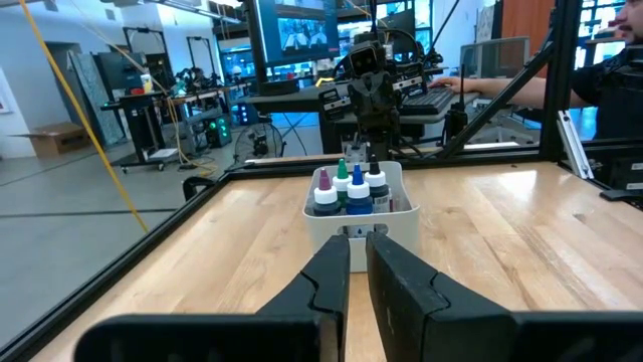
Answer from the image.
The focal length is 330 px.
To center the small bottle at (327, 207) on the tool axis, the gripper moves 0.7 centimeters to the left and 10.3 centimeters down.
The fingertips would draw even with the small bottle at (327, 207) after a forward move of 25.9 centimeters.
